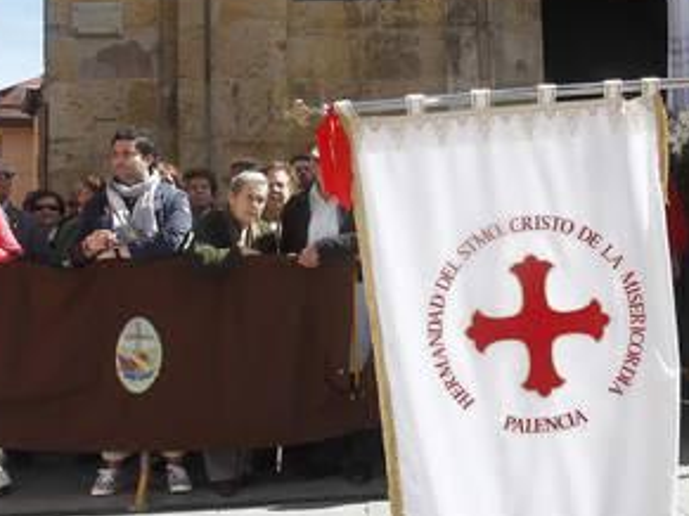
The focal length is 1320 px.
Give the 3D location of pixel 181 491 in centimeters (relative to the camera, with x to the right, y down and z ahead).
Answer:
(-86, 125, 749)

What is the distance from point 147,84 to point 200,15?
0.85 m

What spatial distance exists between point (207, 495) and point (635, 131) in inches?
152

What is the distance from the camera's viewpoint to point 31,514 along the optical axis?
23.4 feet

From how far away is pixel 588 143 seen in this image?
437cm

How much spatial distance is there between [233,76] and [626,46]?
244 inches

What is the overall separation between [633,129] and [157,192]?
4.27 metres

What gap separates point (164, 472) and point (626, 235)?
4.39 meters

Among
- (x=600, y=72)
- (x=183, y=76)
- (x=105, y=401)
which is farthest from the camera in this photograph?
(x=600, y=72)

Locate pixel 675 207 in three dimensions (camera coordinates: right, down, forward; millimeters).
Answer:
(2318, -347, 9084)

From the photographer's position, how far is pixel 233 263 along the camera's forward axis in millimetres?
7444

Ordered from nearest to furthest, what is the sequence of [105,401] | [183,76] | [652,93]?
[652,93] → [105,401] → [183,76]

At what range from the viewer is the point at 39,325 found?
7.69 meters

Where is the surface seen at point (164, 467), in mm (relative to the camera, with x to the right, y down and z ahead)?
(-1028, 1210, 8109)

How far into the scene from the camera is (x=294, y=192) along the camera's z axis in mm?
8415

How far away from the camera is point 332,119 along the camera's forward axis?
463 cm

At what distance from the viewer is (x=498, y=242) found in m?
4.40

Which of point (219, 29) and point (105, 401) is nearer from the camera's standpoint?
point (105, 401)

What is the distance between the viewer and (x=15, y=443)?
7.69 metres

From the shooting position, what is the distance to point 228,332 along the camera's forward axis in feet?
24.5

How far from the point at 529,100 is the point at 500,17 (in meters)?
9.00

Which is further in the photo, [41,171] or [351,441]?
[41,171]

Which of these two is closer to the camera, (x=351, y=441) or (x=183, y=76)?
(x=351, y=441)
